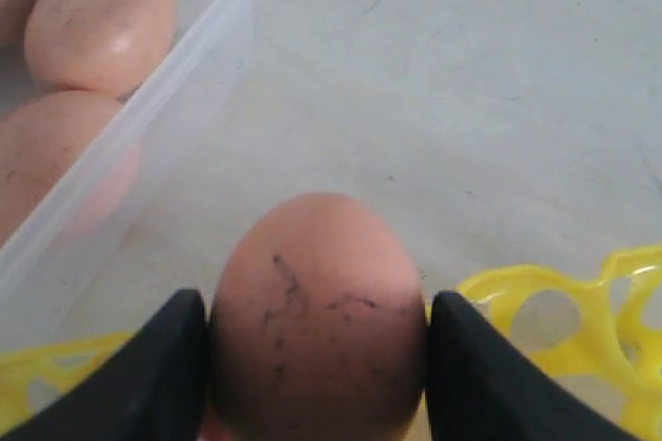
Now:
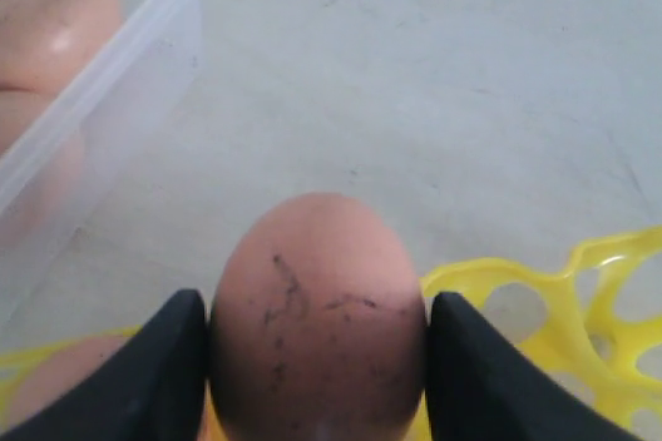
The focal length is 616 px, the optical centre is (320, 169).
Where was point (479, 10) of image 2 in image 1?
[516, 19]
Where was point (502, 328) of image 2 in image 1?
[533, 332]
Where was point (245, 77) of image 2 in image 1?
[288, 79]
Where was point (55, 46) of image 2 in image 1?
[116, 48]
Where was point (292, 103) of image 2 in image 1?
[333, 106]
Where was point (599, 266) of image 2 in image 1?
[632, 275]
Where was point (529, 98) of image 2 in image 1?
[563, 108]
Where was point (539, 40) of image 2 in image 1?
[574, 51]
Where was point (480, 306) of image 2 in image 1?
[513, 309]
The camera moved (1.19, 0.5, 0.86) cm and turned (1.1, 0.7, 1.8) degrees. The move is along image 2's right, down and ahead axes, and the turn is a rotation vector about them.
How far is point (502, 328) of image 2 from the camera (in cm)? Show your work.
Same point in image 1: (533, 332)
Lens distortion: small
Corrected for the turn = (533, 332) rotated by (-1.1, -0.7, -1.8) degrees = (531, 337)
Shift in x = 531 - 502 = 29 px
Pixels from centre = 531 - 320 = 211 px
Depth = (focal length × move right - pixels from centre × move ahead) / shift = (616 × 1.19 - 211 × 0.86) / 29 = (733.04 - 181.46) / 29 = 551.58 / 29 = 19.0 cm
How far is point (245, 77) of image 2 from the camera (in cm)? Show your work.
Same point in image 1: (288, 79)
Lens distortion: small
Corrected for the turn = (288, 79) rotated by (-1.1, -0.7, -1.8) degrees = (278, 92)
Shift in x = 278 - 245 = 33 px
Pixels from centre = 278 - 320 = -42 px
Depth = (focal length × move right - pixels from centre × move ahead) / shift = (616 × 1.19 - (-42) × 0.86) / 33 = (733.04 - (-36.12)) / 33 = 769.16 / 33 = 23.3 cm
